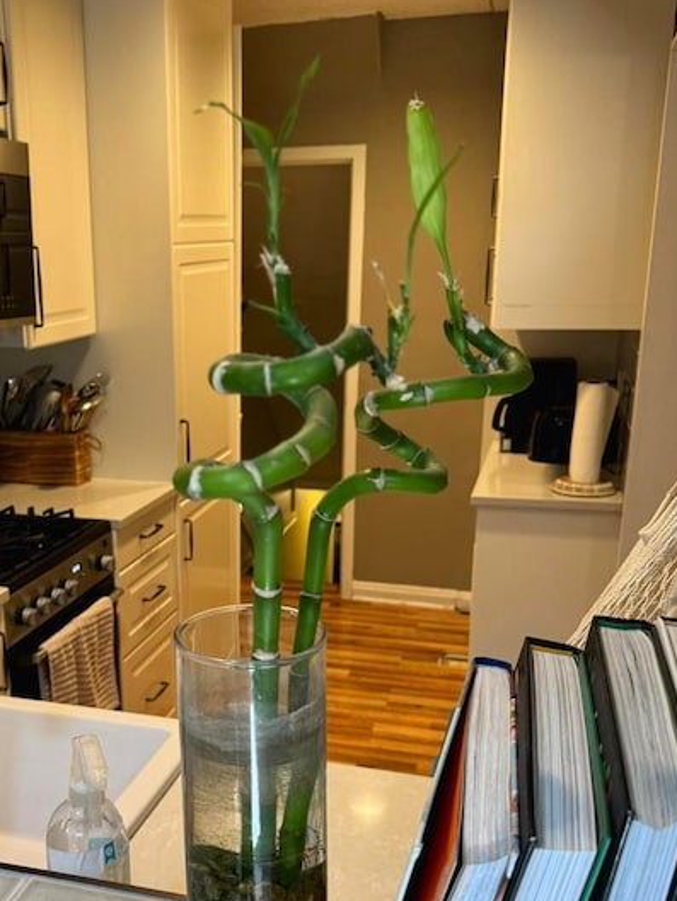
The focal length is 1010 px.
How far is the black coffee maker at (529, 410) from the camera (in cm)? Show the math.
Edges: (536, 357), (536, 462)
True size ≈ 35.2 cm
Size in pixels = 462 - 357 = 105 px
Depth = focal length * true size / size in pixels = 1010 * 35.2 / 105 = 338.6 cm
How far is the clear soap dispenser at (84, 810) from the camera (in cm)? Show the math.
Edges: (87, 734), (87, 878)
True size ≈ 14.4 cm
Size in pixels = 878 - 734 = 144 px
Depth = focal length * true size / size in pixels = 1010 * 14.4 / 144 = 101.0 cm
